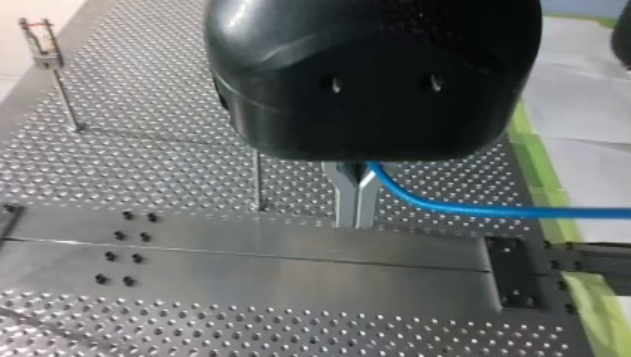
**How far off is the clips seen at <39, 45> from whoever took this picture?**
roughly 56.2 cm

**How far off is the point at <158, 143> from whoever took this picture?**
roughly 65.5 cm

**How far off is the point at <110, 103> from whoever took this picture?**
roughly 70.6 cm

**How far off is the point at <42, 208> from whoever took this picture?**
roughly 56.1 cm

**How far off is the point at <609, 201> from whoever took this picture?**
roughly 64.0 cm

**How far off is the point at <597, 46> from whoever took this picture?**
roughly 94.1 cm

